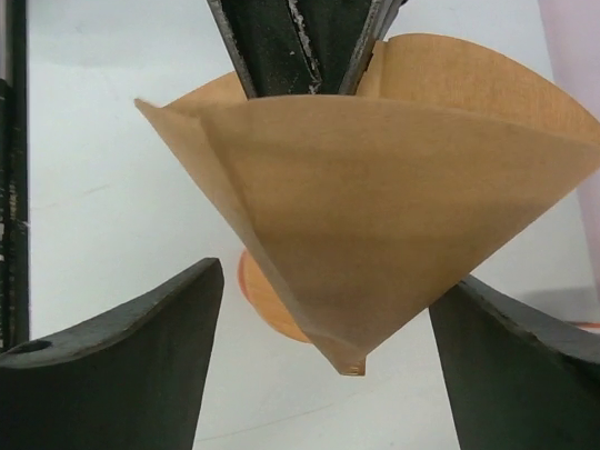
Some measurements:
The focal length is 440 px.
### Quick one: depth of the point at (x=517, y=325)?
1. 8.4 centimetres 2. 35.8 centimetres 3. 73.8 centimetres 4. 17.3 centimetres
1

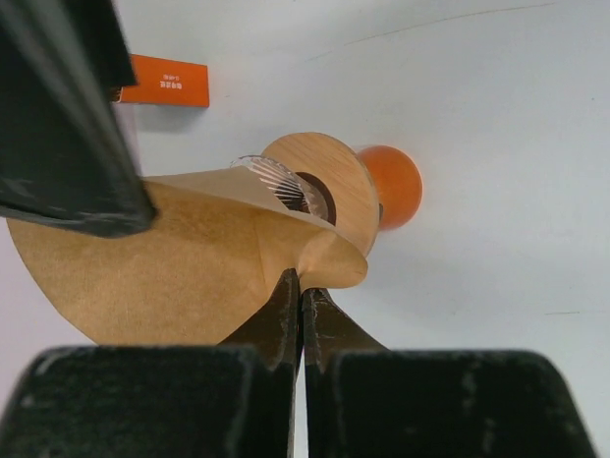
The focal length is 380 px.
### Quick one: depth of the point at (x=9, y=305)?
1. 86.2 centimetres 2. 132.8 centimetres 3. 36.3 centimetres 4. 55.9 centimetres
4

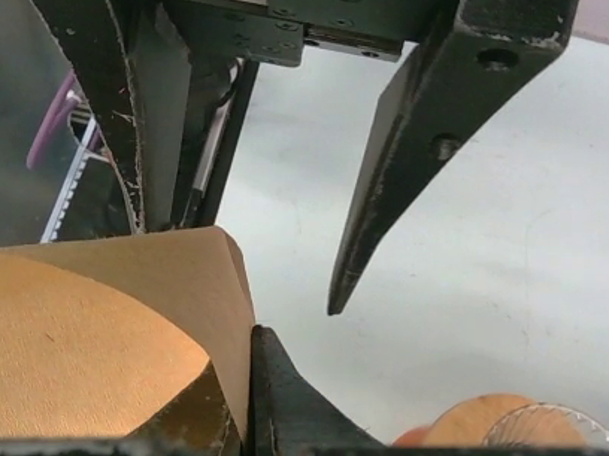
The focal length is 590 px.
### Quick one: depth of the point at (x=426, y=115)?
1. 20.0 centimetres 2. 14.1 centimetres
2

